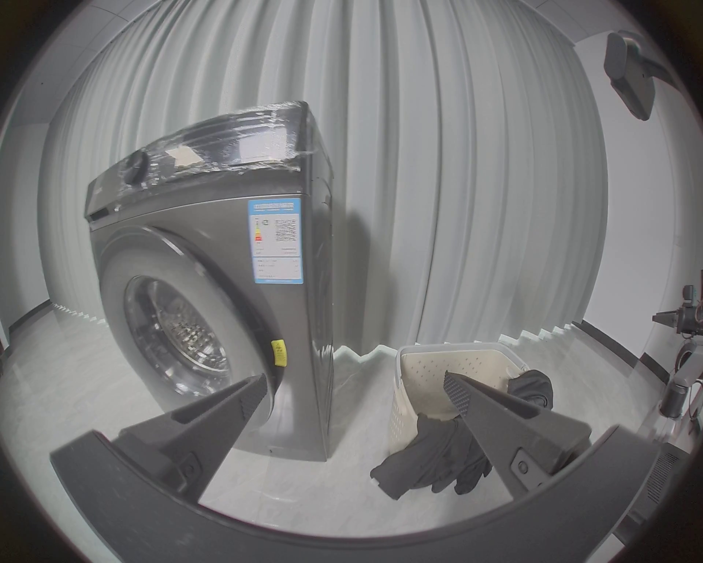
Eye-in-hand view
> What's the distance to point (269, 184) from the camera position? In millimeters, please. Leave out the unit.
204
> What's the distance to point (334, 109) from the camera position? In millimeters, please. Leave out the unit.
583
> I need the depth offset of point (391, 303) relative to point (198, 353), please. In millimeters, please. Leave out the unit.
546
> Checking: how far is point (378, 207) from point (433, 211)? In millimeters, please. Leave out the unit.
228
